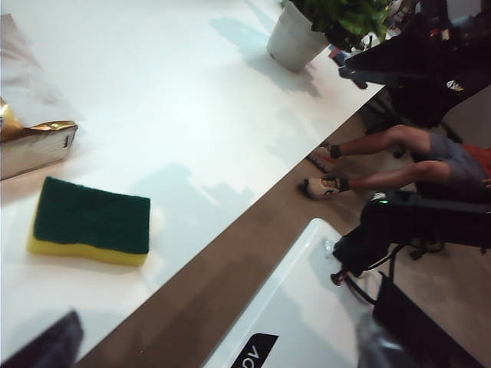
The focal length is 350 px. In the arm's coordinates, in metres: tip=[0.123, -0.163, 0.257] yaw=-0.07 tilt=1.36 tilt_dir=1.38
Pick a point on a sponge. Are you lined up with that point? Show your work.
Sponge: at (82, 221)
Where the gripper would land if it went straight down: below the image
Offset right in the image ≈ -0.055 m
Offset up in the image ≈ 0.169 m
Image right, in the arm's axes = (cos(yaw), sin(yaw)) = (cos(-0.07), sin(-0.07)) = (0.998, -0.070)
Image up, in the arm's axes = (-sin(yaw), cos(yaw)) = (0.070, 0.998)
Move = offset right × image right + offset up × image up = -0.055 × (0.998, -0.070) + 0.169 × (0.070, 0.998) = (-0.043, 0.173) m
Target = tip + move = (0.123, -0.163) + (-0.043, 0.173) = (0.080, 0.010) m
Length of the move = √((-0.043)² + 0.173²) = 0.178 m
Lined up (within 0.02 m)? 0.178 ≥ 0.02, so no
